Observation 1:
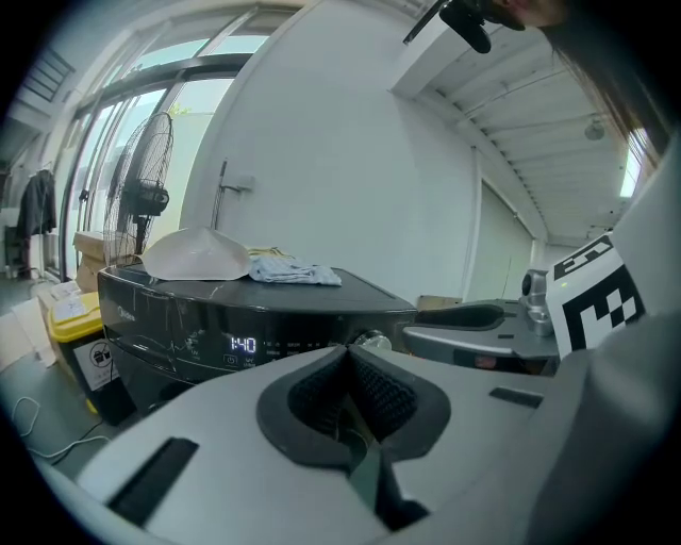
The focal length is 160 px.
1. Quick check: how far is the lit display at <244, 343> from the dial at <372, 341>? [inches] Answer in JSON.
{"result_in": 6.7}
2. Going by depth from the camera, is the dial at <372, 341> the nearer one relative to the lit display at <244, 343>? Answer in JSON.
{"result": false}
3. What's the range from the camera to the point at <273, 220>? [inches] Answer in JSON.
{"result_in": 32.1}
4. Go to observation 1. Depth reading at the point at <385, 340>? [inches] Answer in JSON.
{"result_in": 8.8}
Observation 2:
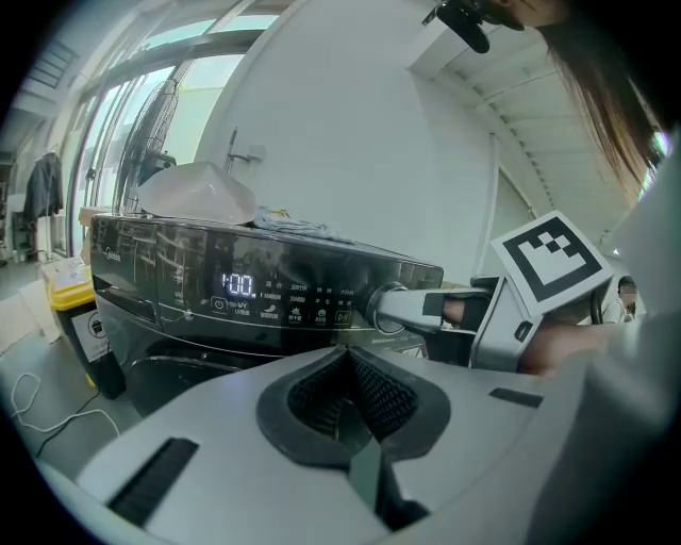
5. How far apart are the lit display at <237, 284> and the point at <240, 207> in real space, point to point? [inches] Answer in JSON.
{"result_in": 6.1}
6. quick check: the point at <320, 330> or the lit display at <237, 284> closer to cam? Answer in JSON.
{"result": "lit display at <237, 284>"}
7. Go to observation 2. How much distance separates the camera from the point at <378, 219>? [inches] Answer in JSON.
{"result_in": 36.9}
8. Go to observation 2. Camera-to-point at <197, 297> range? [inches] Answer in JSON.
{"result_in": 5.2}
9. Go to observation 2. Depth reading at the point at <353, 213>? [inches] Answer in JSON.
{"result_in": 35.1}
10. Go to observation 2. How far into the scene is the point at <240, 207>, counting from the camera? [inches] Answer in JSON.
{"result_in": 8.9}
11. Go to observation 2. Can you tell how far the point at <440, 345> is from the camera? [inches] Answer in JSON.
{"result_in": 4.4}
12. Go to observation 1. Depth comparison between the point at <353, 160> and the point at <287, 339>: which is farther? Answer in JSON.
{"result": "point at <353, 160>"}
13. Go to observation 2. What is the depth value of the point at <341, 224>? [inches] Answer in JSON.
{"result_in": 35.1}
